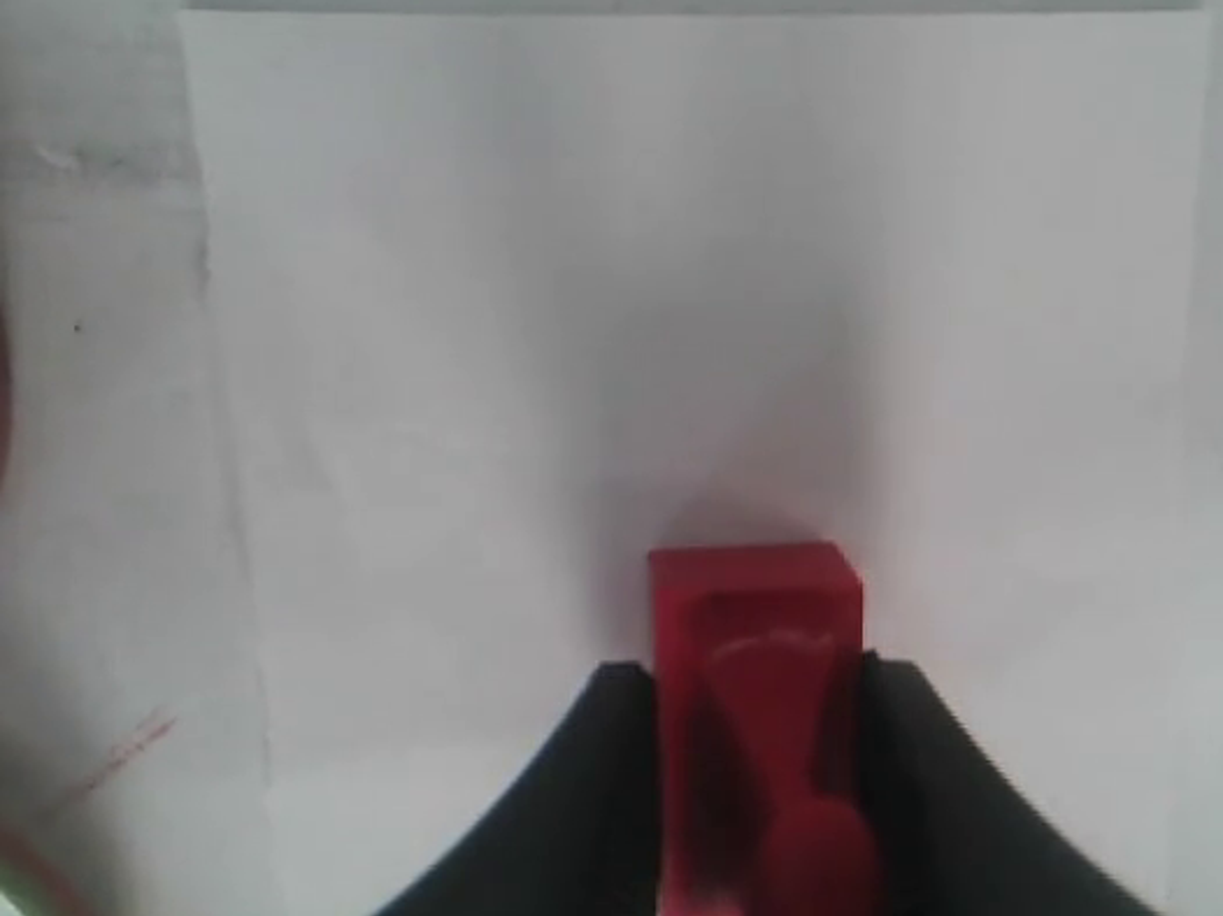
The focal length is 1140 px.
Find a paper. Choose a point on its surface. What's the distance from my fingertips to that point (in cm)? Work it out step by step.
Where the fingertips would meet: at (755, 746), depth ~ 12.0 cm
Paper: at (582, 294), depth ~ 11.8 cm
Forward = object depth - fingertip depth = 11.8 - 12.0 = -0.2 cm
Right of the fingertips ~ -1.8 cm
Down from the fingertips ~ -4.7 cm
Straight-line distance = sqrt(forward**2 + right**2 + down**2) = sqrt((-0.2)**2 + (-1.8)**2 + (-4.7)**2) = 5.0 cm
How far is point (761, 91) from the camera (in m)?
0.12
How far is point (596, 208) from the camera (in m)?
0.12
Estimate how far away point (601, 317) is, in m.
0.12
